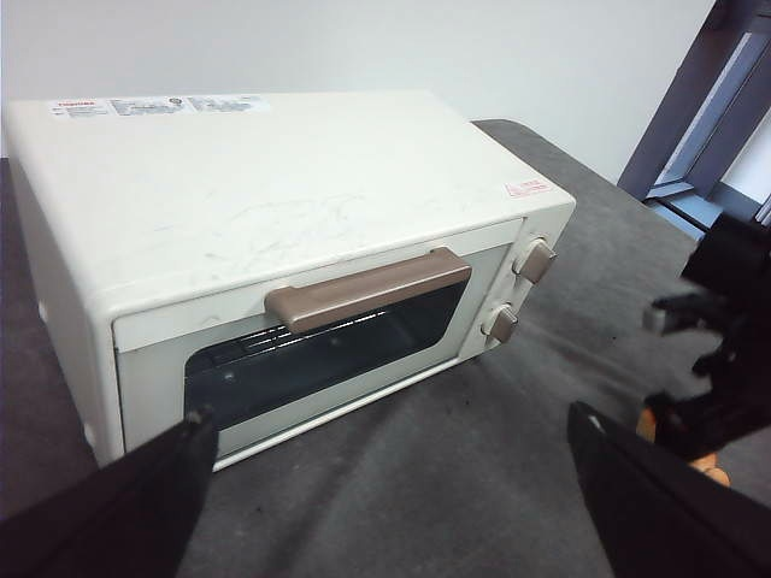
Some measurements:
> How far is the handle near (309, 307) beyond where the jaws currently end, along the gripper axis (m)?
~0.160 m.
> With a tolerance of 0.03 m, is the gripper pointed at the handle? (Y/N)
N.
